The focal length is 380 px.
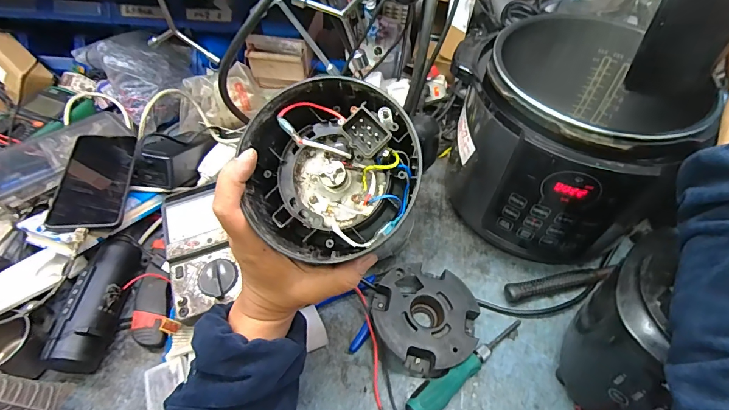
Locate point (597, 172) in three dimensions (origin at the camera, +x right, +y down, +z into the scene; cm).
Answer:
(22.5, -3.1, 36.4)

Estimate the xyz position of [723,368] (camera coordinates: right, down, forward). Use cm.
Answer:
(21.2, 9.7, 22.2)

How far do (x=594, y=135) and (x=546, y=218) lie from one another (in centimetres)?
10.9

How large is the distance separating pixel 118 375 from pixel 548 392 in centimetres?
49.5

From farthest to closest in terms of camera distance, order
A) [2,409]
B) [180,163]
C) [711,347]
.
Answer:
[180,163] > [2,409] > [711,347]

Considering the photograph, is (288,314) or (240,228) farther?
(288,314)

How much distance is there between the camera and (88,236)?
1.478ft

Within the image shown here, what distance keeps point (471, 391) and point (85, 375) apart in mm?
441

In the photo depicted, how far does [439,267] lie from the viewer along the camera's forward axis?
1.736 ft

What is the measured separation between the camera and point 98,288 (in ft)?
1.471

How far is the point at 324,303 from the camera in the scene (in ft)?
1.612

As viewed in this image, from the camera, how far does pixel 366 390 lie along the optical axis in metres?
0.428

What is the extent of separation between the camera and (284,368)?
0.325 metres

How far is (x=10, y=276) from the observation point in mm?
428

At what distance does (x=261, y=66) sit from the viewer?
27.27 inches

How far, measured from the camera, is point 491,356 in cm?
45.4

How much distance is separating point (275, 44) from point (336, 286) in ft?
1.703

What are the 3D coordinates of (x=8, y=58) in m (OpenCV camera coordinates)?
(-0.602, -0.249, 0.638)

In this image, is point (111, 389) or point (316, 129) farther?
point (111, 389)

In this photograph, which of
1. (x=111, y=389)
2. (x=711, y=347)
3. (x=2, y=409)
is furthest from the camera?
(x=111, y=389)

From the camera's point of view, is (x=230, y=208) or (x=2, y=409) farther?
(x=2, y=409)

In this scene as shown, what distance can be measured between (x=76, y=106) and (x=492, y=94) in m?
0.652

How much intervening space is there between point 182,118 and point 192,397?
485 millimetres
